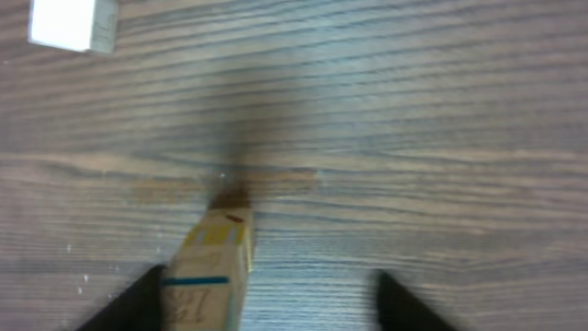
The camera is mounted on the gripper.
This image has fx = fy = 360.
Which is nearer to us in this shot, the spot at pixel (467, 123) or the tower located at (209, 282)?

the tower located at (209, 282)

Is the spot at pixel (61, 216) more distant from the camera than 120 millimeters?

yes

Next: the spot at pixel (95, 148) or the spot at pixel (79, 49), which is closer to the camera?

the spot at pixel (79, 49)

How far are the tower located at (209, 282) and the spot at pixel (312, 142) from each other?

113 millimeters

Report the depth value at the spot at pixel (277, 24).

206 millimeters

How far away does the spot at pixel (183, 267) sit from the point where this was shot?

146 millimeters

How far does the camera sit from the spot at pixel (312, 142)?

221 millimeters

